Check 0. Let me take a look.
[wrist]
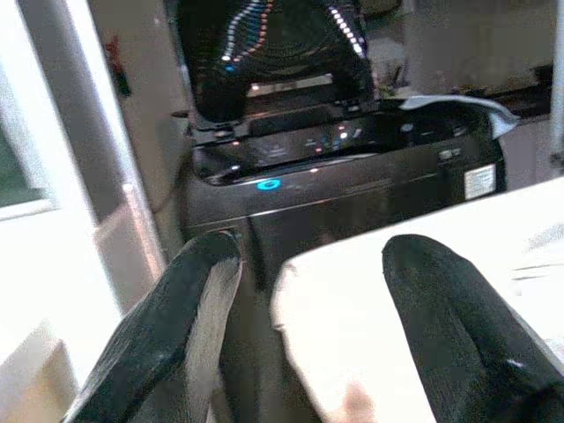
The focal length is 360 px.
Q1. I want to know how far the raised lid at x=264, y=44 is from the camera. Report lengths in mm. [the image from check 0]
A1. 786mm.

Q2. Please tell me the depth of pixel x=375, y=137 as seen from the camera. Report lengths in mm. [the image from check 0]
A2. 871mm.

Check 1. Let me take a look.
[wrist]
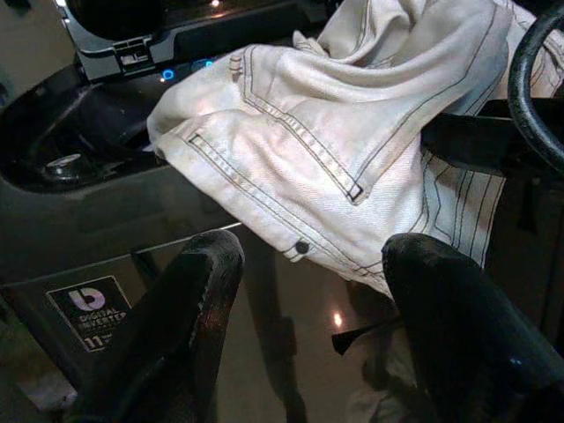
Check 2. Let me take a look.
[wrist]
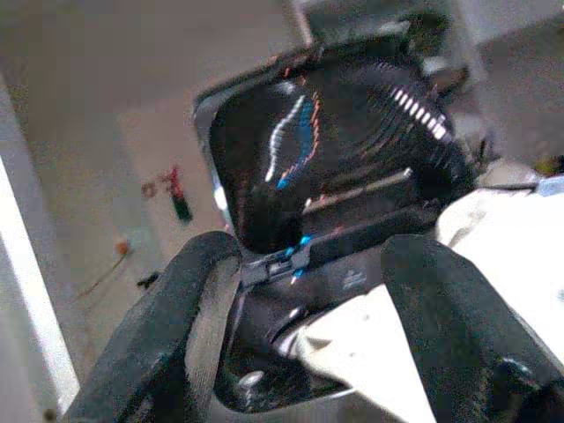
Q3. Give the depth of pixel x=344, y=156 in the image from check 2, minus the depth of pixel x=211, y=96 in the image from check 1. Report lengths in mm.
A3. 376mm.

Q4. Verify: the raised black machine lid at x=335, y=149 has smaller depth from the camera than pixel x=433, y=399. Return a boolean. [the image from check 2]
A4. False

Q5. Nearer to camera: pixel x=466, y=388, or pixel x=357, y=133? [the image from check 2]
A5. Pixel x=466, y=388.

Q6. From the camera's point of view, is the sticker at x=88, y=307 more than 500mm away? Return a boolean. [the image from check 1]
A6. False

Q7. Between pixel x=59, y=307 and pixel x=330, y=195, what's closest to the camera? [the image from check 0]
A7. Pixel x=59, y=307.

